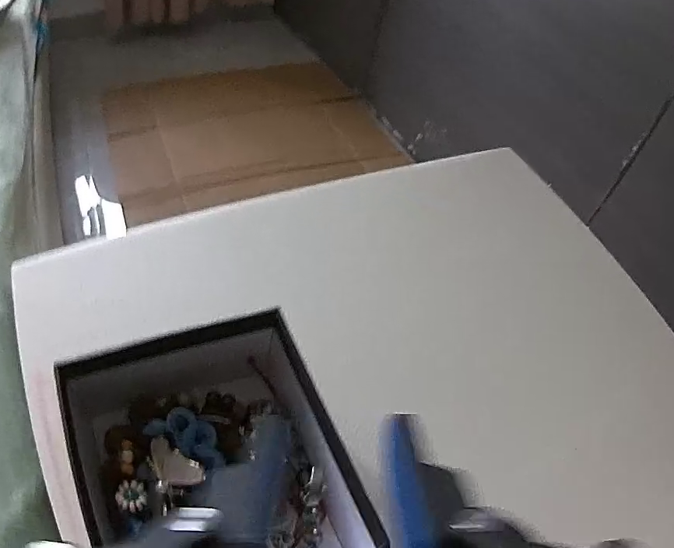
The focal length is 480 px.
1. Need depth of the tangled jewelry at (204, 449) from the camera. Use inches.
approx. 7.5 in
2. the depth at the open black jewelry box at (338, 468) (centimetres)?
approx. 17.5 cm
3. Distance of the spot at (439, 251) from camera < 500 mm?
yes
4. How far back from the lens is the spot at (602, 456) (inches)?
approx. 9.9 in
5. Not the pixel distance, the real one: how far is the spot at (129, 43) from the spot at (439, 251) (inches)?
approx. 58.0 in
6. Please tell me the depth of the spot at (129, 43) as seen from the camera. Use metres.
approx. 1.352 m
